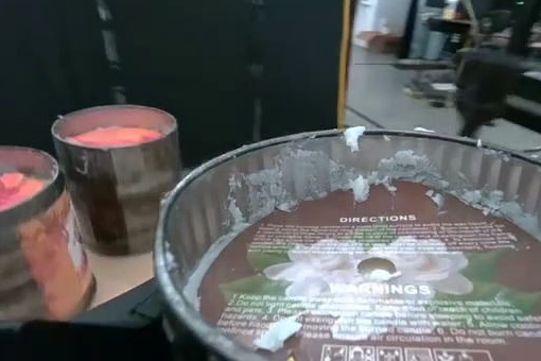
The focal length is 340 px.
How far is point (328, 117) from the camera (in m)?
2.699
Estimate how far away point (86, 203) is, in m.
0.225
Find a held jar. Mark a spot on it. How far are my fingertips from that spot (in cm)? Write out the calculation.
Where the fingertips would meet: at (354, 242), depth: about 11.0 cm
Held jar: at (116, 170), depth: about 22.0 cm
Ahead = object depth - fingertip depth = 22.0 - 11.0 = 11.0 cm
Right of the fingertips: about -14.3 cm
Down from the fingertips: about -2.7 cm
Straight-line distance = sqrt(ahead^2 + right^2 + down^2) = sqrt(11.0^2 + (-14.3)^2 + (-2.7)^2) = 18.2 cm
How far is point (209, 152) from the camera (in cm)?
223.8
